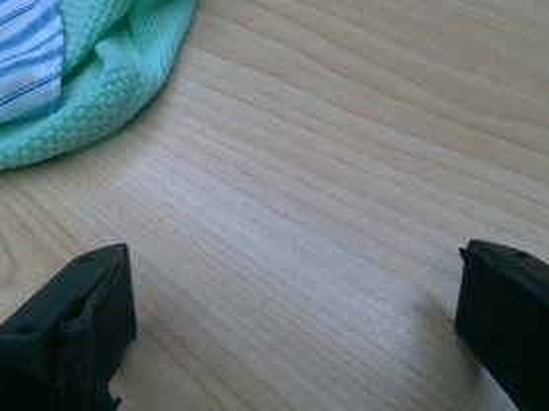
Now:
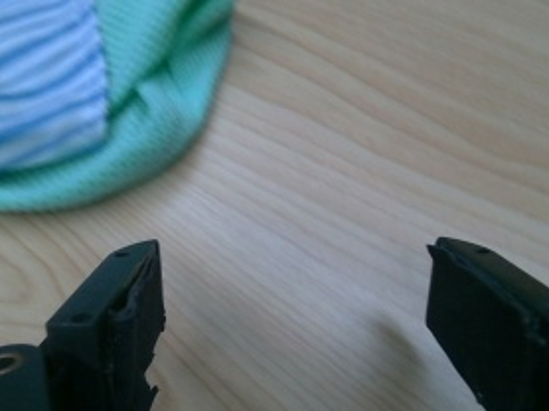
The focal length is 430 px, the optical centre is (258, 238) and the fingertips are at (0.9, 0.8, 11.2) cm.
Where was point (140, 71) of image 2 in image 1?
[98, 29]
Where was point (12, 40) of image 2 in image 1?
out of view
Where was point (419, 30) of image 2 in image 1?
out of view
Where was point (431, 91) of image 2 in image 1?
[402, 50]
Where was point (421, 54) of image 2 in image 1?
[392, 14]
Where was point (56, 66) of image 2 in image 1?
[8, 24]
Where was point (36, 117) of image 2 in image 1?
out of view
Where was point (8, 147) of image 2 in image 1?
out of view
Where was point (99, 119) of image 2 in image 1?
[55, 78]
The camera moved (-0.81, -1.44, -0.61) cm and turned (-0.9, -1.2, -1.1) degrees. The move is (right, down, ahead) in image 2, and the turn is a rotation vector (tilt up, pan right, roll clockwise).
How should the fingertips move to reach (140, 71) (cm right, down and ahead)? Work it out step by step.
In image 1: (98, 29)
Lens distortion: small
Without the rotation = (98, 29) rotated by (0.9, 1.2, 1.1) degrees = (111, 19)
Disparity in y = 19 − 71 = -52 px
Pixels from centre = 19 − 238 = -219 px
Depth = (focal length × move down − pixels from centre × move ahead) / disparity = (430 × (-1.44) − (-219) × (-0.61)) / (-52) = (-619.2 − 133.59) / (-52) = -752.79 / (-52) = 14.5 cm
Right of the camera = (x − centre x) × depth / focal length = (140 − 258) × 14.5 / 430 = -4.0 cm
Down from the camera = (y − centre y) × depth / focal length = (71 − 238) × 14.5 / 430 = -5.6 cm
Offset = (right, down, depth) − fingertips = (-4.0, -5.6, 14.5) − (0.9, 0.8, 11.2) = (-4.9, -6.4, 3.3) cm
Between the fingers? no
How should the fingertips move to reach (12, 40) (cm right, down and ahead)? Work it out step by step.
In image 1: out of view, so can't triangulate
Depth by eye ≈ 14.6 cm
Right of the camera = (x − centre x) × depth / focal length = (12 − 258) × 14.6 / 430 = -8.4 cm
Down from the camera = (y − centre y) × depth / focal length = (40 − 238) × 14.6 / 430 = -6.7 cm
Offset = (right, down, depth) − fingertips = (-8.4, -6.7, 14.6) − (0.9, 0.8, 11.2) = (-9.3, -7.5, 3.4) cm
Between the fingers? no
